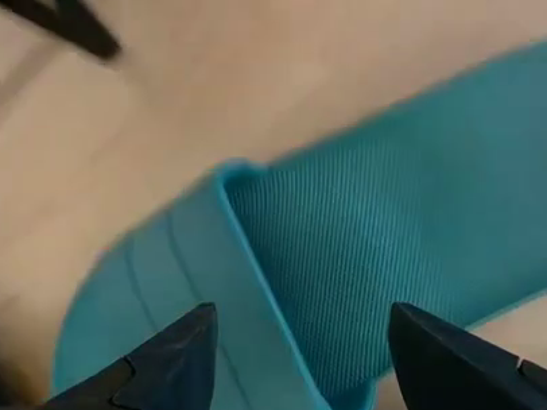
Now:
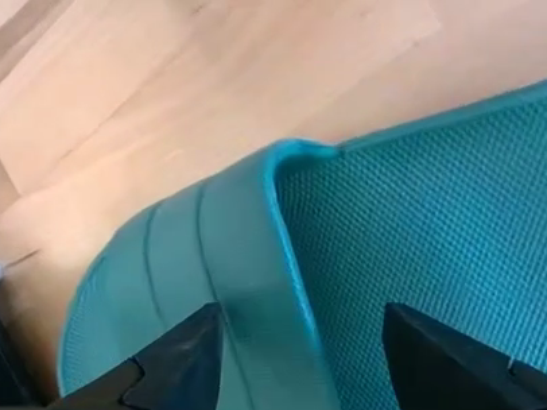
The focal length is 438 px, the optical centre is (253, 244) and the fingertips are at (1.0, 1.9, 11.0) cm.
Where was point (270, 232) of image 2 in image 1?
[232, 236]
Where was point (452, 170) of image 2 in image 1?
[360, 171]
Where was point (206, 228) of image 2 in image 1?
[181, 243]
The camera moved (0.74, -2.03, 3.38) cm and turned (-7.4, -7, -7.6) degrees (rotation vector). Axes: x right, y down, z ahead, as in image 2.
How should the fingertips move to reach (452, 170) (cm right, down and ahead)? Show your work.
Match in image 1: (360, 171)
Lens distortion: small
With the camera's turn undone = (360, 171) rotated by (7.4, 7, 7.6) degrees = (436, 127)
Disparity in y = 127 - 170 = -43 px
Pixels from centre = 127 - 244 = -117 px
Depth = (focal length · move down - pixels from centre · move ahead) / disparity = (438 · (-2.03) - (-117) · 3.38) / (-43) = (-889.14 - (-395.46)) / (-43) = -493.68 / (-43) = 11.5 cm
Right of the camera = (x - centre x) · depth / focal length = (452 - 253) · 11.5 / 438 = 5.2 cm
Down from the camera = (y - centre y) · depth / focal length = (170 - 244) · 11.5 / 438 = -1.9 cm
Offset = (right, down, depth) - fingertips = (5.2, -1.9, 11.5) - (1.0, 1.9, 11.0) = (4.2, -3.8, 0.5) cm
Is that point where the fingertips would close? no
